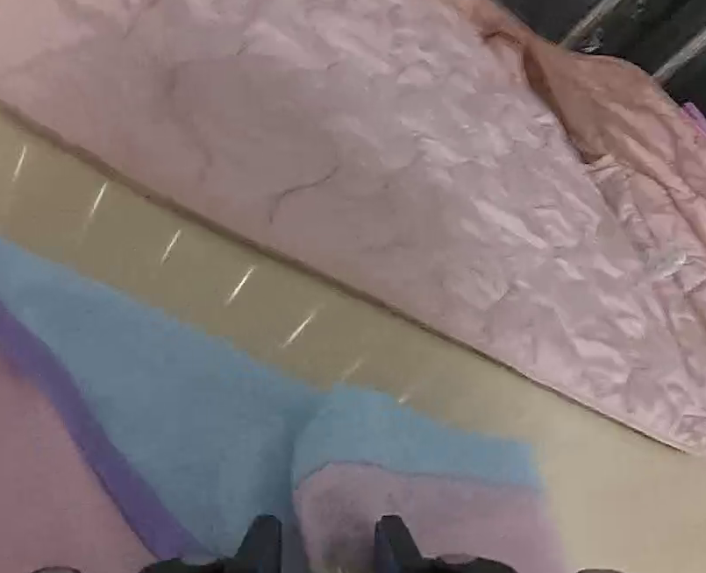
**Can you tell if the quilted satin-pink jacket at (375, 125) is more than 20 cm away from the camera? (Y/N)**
Y

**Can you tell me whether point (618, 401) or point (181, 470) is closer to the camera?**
point (181, 470)

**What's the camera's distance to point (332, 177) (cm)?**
30.8

